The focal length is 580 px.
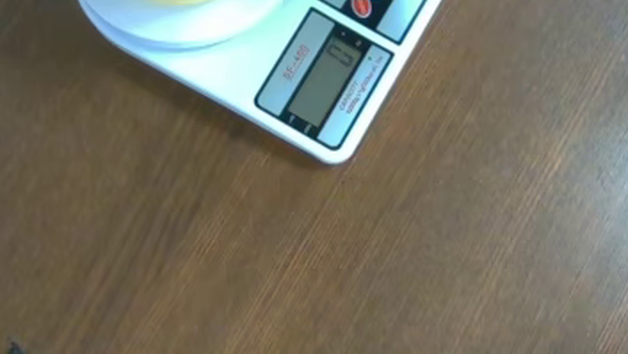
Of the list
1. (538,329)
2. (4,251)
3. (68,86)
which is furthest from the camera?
(68,86)

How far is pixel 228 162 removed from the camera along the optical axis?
0.342 metres

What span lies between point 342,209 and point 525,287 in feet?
0.361

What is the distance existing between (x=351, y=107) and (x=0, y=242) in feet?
0.726

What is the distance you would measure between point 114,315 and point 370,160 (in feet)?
0.562

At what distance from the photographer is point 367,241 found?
32.7cm

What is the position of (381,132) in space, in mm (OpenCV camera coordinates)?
(40, -26, 341)

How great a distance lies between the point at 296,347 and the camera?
316 millimetres

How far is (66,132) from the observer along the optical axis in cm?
35.3

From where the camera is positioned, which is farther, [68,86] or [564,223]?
[68,86]

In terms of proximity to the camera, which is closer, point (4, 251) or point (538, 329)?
point (538, 329)

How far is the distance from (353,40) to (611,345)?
22.0cm

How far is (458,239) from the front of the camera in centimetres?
32.5

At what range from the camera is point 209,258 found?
330 mm

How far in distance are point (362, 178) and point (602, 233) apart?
138 millimetres

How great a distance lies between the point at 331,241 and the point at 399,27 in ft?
0.426

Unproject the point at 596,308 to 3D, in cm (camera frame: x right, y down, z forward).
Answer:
(15.4, 7.2, 31.2)

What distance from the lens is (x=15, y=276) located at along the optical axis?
0.334 m

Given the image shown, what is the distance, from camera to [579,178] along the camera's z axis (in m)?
0.329

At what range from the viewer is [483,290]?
1.042 ft

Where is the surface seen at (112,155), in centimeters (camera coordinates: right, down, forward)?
(-12.1, -1.3, 34.8)

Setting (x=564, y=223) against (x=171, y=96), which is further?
(x=171, y=96)

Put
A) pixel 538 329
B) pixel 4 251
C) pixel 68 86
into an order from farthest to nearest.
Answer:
pixel 68 86 → pixel 4 251 → pixel 538 329
